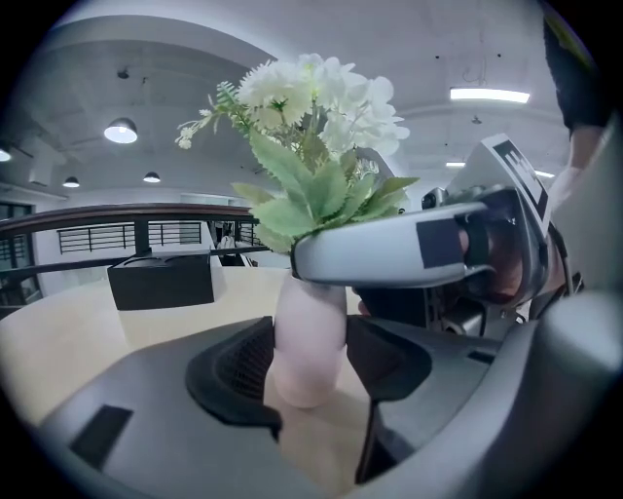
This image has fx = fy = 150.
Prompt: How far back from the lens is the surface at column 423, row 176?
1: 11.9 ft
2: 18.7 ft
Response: 1: 11.9 ft

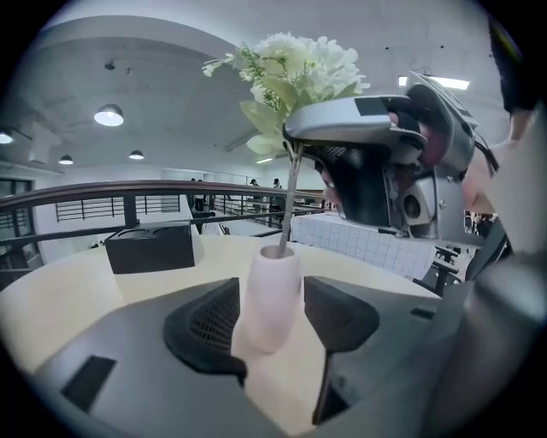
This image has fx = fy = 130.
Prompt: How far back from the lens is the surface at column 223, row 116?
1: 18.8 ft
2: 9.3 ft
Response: 2: 9.3 ft

